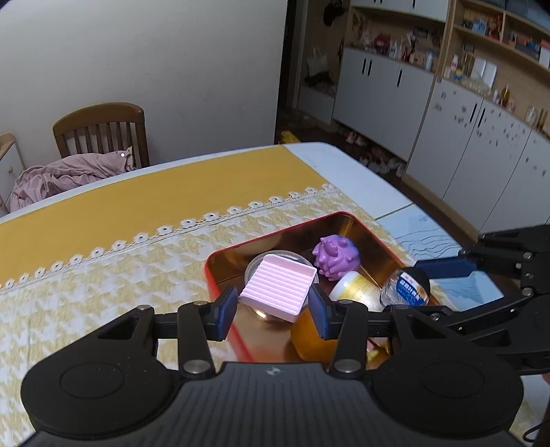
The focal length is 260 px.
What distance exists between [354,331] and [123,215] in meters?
0.382

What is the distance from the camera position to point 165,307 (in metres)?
0.256

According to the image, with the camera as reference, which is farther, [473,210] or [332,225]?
[473,210]

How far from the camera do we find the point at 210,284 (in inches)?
8.62

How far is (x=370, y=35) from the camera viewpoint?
1909 millimetres

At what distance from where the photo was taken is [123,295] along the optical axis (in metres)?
0.259

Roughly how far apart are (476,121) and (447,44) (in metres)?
0.630

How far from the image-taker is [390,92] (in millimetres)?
1795

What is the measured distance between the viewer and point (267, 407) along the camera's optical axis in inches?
1.72

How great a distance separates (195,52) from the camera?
0.865 metres

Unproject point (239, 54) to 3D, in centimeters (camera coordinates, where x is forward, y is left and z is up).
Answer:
(96.8, 15.1, 79.2)

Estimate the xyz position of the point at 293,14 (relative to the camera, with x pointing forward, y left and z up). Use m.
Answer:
(2.203, -0.236, 2.494)

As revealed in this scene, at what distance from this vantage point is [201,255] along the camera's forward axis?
12.48 inches

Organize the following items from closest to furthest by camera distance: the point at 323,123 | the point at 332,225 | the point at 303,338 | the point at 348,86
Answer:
the point at 303,338, the point at 332,225, the point at 348,86, the point at 323,123

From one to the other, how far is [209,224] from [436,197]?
2.011 metres

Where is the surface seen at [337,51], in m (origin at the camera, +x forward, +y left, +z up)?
(2.339, -0.732, 2.013)

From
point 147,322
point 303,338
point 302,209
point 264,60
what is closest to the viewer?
point 147,322

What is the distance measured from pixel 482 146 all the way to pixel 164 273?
197.5 centimetres

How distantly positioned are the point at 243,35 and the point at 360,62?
1530mm

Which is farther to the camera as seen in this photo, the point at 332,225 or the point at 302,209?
the point at 302,209

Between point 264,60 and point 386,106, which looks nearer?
point 264,60

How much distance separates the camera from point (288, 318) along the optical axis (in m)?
0.155

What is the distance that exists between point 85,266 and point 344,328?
33.8 cm
